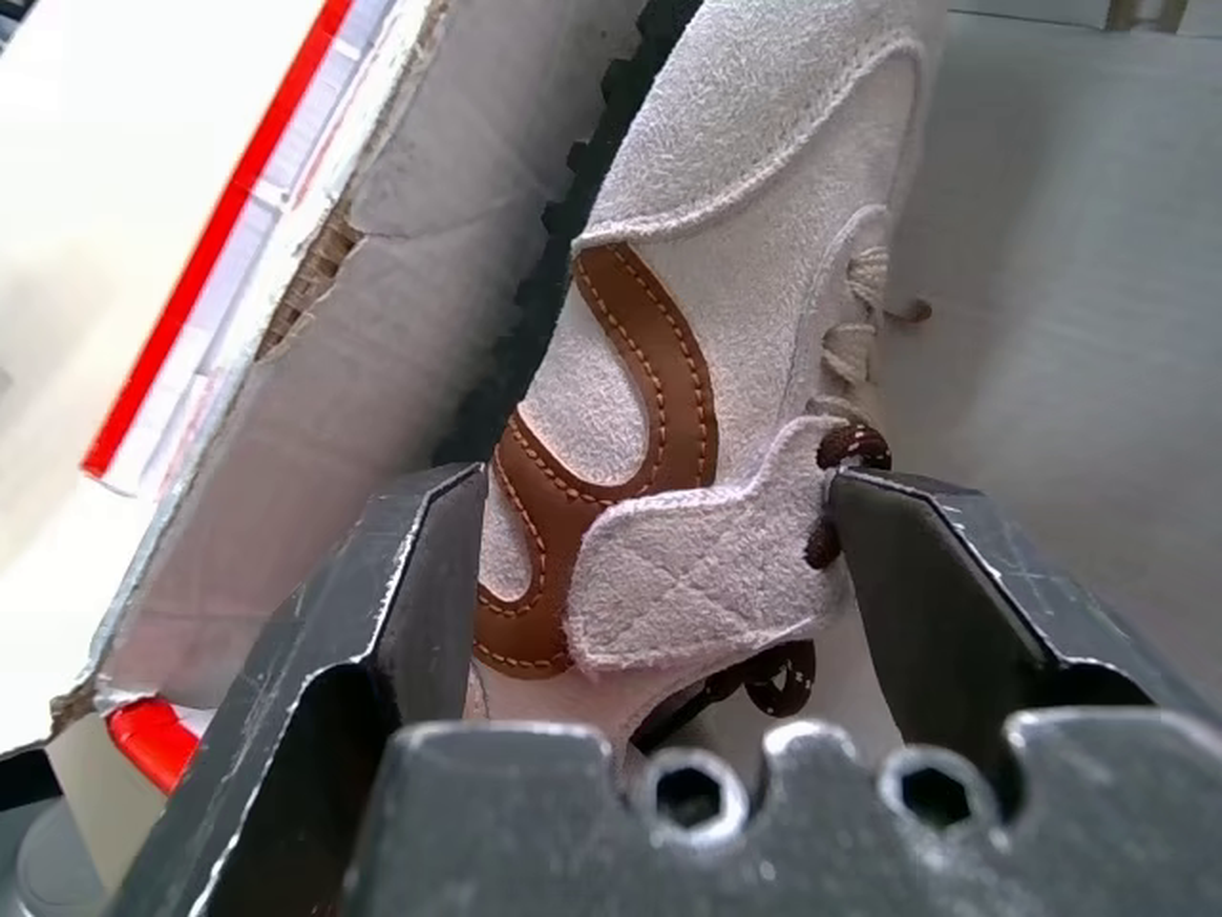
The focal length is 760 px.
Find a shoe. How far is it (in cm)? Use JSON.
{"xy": [659, 564], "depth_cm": 10.4}
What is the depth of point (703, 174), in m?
0.111
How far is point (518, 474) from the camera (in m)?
0.117
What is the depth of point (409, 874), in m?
0.050
